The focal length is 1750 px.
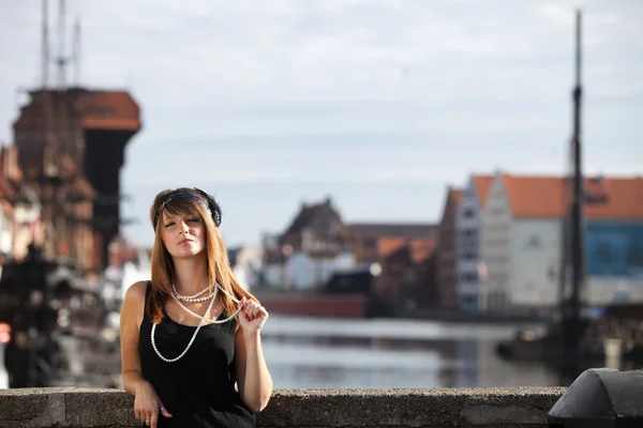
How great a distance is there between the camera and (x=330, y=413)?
8.12 meters

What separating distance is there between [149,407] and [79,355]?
55.0 m

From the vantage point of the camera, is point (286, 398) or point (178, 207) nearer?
point (178, 207)

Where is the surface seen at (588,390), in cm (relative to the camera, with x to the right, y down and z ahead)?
(87, 57, 568)

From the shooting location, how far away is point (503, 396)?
8.28 metres

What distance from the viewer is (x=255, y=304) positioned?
6.13 metres

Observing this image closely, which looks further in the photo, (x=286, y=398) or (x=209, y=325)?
(x=286, y=398)

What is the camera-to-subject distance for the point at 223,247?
21.1 ft

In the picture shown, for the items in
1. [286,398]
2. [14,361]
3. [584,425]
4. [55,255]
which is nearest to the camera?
[584,425]

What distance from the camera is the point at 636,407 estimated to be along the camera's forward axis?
5.60m

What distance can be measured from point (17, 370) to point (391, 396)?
36695mm

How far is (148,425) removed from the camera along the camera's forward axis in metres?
6.22

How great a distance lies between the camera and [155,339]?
20.3 feet

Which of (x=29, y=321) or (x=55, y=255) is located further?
(x=55, y=255)

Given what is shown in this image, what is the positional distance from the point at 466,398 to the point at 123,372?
7.73 ft

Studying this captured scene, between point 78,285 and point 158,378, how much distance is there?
153 feet

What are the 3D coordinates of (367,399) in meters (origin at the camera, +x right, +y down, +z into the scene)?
(0.21, 0.87, 8.15)

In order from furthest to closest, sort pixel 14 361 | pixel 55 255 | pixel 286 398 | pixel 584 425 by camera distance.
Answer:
1. pixel 55 255
2. pixel 14 361
3. pixel 286 398
4. pixel 584 425

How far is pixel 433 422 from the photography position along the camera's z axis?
27.1 feet

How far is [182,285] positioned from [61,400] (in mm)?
1947

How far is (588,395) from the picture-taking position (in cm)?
565

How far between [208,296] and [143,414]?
0.49m

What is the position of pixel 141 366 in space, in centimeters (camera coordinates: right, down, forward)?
(-65, 55, 630)
